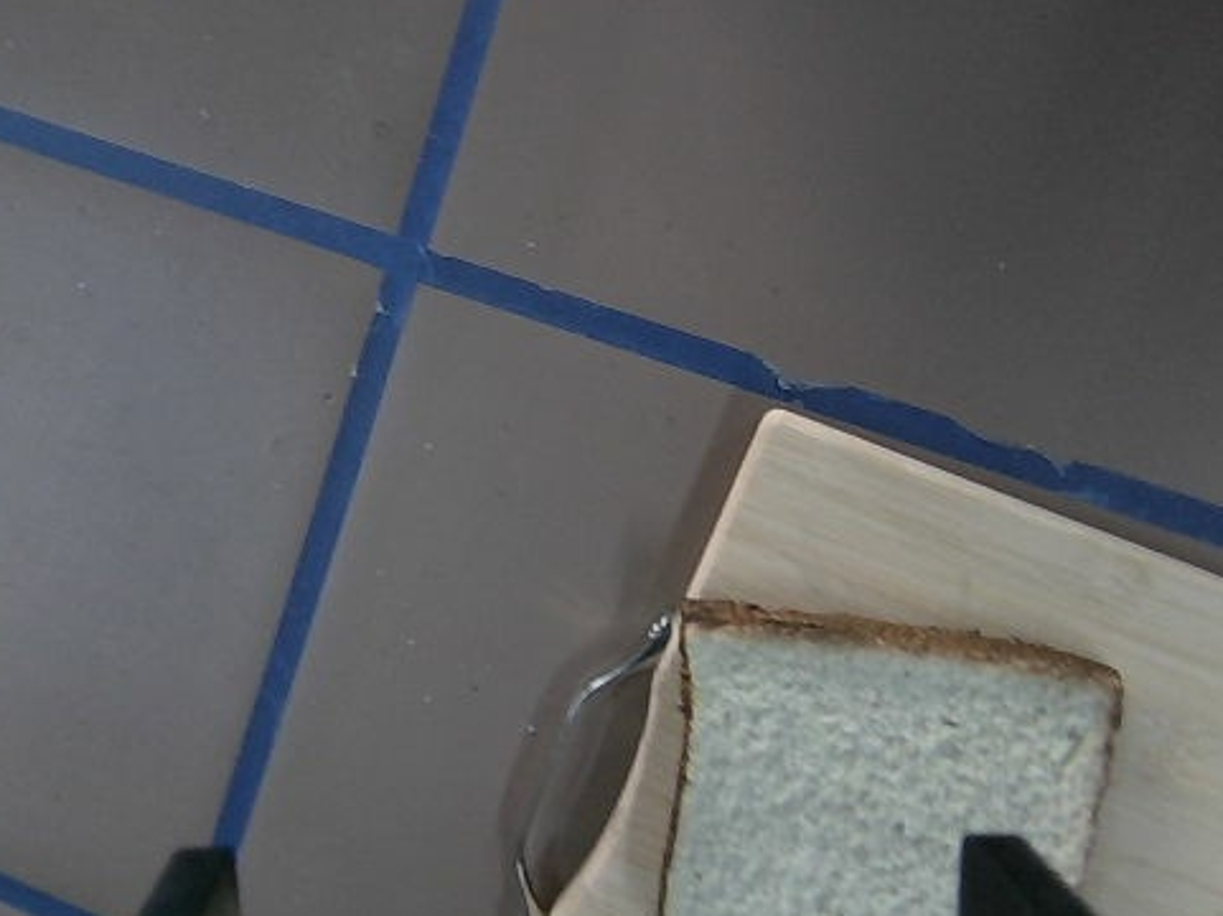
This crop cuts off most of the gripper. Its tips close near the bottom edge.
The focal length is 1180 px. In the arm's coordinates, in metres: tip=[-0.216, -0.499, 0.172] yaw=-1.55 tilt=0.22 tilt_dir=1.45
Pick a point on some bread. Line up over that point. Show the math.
Bread: pixel (850, 744)
Where the gripper would land: (672, 637)
Offset right in the picture ≈ 0.043 m
Offset up in the picture ≈ -0.026 m
Picture right, in the arm's axes = (cos(yaw), sin(yaw)) = (cos(-1.55), sin(-1.55)) = (0.021, -1.000)
Picture up, in the arm's axes = (-sin(yaw), cos(yaw)) = (1.000, 0.021)
Move = offset right × picture right + offset up × picture up = 0.043 × (0.021, -1.000) + (-0.026) × (1.000, 0.021) = (-0.025, -0.044) m
New position = tip + move = (-0.216, -0.499) + (-0.025, -0.044) = (-0.241, -0.543) m
Length of the move = √((-0.025)² + (-0.044)²) = 0.051 m
Lined up before moving (within 0.02 m)? 0.051 ≥ 0.02, so no
